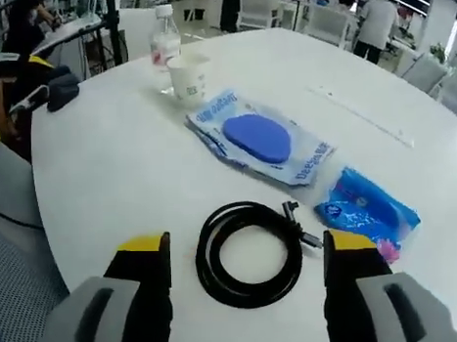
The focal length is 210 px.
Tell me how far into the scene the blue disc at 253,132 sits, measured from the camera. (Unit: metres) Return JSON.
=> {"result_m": 0.312}
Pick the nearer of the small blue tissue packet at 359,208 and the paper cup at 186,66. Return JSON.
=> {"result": "small blue tissue packet"}
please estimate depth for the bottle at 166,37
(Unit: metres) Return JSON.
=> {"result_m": 0.319}
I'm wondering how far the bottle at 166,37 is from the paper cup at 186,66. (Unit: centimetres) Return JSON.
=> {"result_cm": 7.5}
